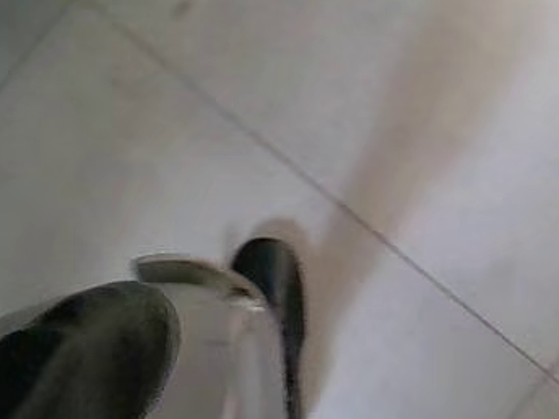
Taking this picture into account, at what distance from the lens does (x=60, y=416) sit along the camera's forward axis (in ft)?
0.225

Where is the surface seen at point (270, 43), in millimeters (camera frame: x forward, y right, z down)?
(621, -8, -154)

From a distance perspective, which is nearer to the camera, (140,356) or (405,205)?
(140,356)

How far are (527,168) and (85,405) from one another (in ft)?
1.916

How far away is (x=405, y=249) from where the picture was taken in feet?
2.004

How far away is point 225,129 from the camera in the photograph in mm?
627

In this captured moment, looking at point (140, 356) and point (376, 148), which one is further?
point (376, 148)

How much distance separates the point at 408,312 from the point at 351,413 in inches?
4.39

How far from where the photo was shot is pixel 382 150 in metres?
0.611

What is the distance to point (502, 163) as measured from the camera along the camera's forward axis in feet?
1.969

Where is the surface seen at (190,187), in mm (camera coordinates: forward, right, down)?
(631, -83, -20)

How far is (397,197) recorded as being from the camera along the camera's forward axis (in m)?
0.611

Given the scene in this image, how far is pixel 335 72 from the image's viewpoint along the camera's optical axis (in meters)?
0.614

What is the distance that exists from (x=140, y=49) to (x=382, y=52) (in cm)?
22.7

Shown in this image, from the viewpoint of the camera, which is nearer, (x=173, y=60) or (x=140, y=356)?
(x=140, y=356)

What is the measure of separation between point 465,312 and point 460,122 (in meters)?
0.178

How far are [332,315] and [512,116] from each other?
25.1cm

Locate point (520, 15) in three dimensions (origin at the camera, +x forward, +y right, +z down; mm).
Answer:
(598, 221, -178)

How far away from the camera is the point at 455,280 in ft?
1.988

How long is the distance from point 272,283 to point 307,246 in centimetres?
5.1

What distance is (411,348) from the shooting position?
2.002 ft
